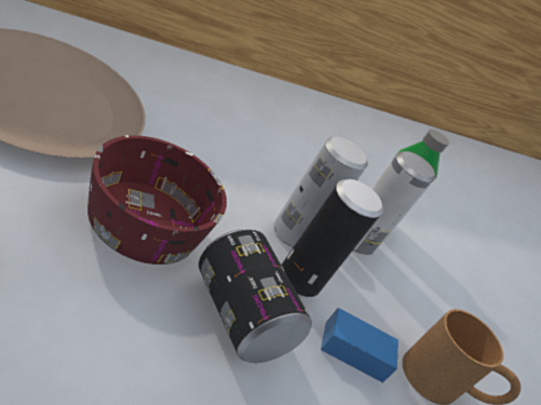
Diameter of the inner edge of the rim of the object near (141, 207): 13 centimetres
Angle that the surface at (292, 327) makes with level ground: 90°
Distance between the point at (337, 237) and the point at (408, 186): 15 centimetres
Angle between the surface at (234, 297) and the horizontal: 67°
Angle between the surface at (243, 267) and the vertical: 54°
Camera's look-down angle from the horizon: 33°
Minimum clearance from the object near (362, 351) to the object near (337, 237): 3 centimetres
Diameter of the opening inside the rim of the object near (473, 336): 7 centimetres
